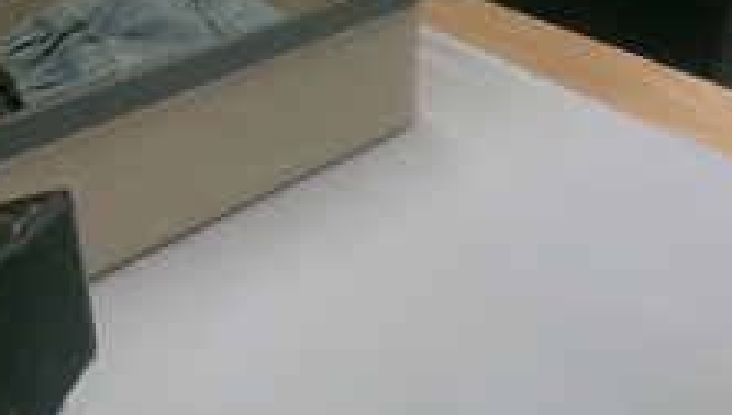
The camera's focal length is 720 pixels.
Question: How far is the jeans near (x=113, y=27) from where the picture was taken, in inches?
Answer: 14.8 in

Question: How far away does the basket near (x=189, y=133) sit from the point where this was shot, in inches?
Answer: 12.3 in

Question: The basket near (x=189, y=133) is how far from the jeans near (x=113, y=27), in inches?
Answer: 4.1 in

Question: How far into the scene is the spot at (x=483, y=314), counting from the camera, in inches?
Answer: 11.4 in

